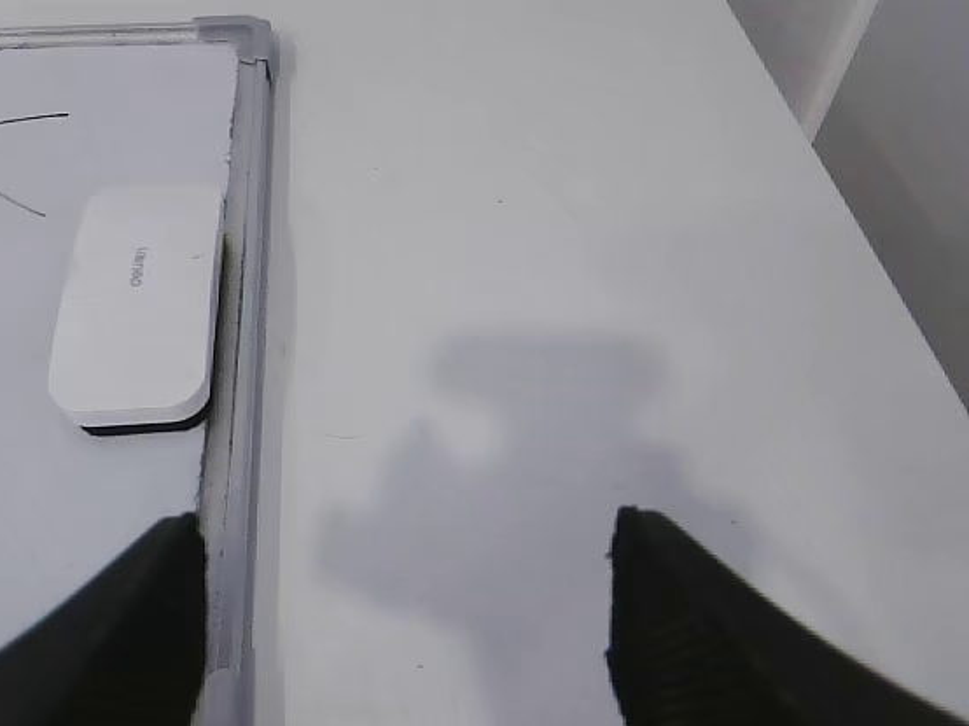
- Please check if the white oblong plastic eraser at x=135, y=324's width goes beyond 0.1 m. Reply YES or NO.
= NO
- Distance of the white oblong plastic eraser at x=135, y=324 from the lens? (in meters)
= 0.351
